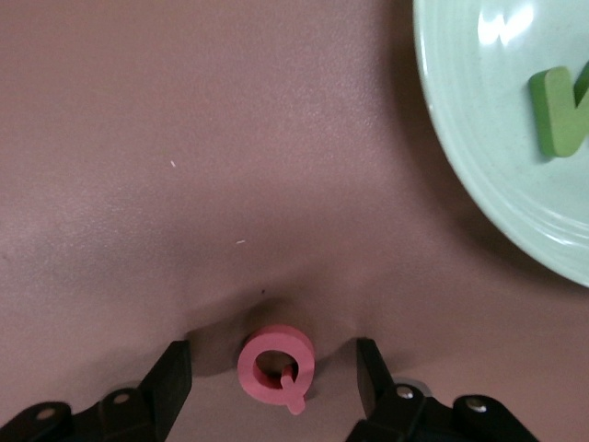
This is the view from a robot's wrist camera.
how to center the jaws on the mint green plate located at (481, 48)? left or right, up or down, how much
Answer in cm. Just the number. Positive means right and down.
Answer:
7.7, -12.6
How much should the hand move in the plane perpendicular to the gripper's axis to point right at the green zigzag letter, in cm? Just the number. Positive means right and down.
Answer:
10.5, -10.5
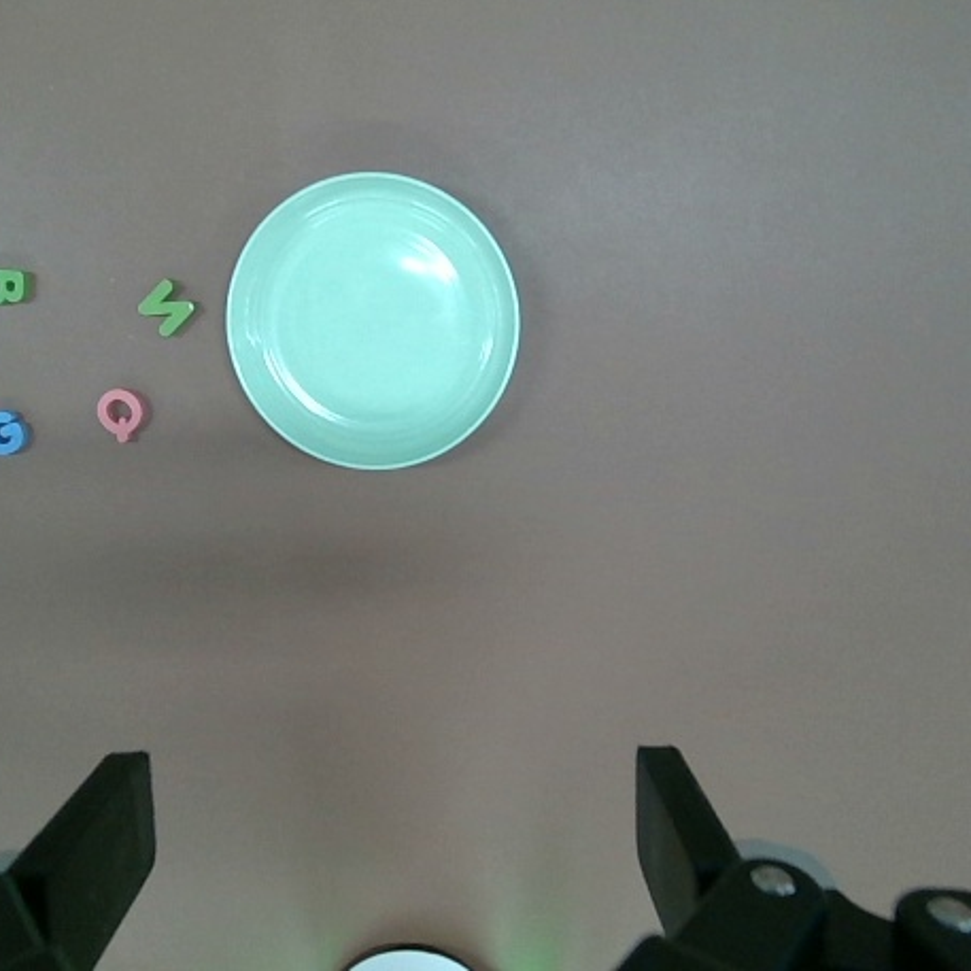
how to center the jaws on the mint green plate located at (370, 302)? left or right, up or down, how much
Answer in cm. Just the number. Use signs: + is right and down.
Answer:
-3.9, -12.4
